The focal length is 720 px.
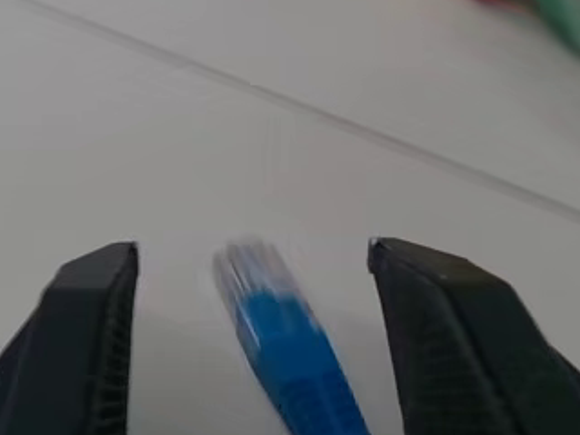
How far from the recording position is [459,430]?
0.07 m

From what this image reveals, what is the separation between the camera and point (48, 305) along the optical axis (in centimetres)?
7.2

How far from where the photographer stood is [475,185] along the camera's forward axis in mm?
175

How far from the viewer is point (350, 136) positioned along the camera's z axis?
17.3 centimetres

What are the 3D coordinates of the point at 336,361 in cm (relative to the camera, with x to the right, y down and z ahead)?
(0.7, 2.3, 11.5)

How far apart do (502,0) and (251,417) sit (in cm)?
20.4

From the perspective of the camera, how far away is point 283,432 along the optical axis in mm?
109

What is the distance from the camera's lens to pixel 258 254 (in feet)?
0.42

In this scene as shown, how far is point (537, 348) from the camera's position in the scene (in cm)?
7.2

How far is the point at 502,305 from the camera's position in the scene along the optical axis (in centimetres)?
7.7

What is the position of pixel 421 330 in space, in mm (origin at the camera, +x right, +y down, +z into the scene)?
(14, 12, 82)

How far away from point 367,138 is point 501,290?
0.325 ft

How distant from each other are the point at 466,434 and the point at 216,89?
11.6 cm

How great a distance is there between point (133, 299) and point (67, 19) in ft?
0.37

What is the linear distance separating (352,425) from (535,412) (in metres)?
0.05

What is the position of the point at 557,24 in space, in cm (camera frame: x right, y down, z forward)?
(9.0, -6.6, 25.7)

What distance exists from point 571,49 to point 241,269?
16.9 centimetres

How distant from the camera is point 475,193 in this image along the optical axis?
6.82 inches
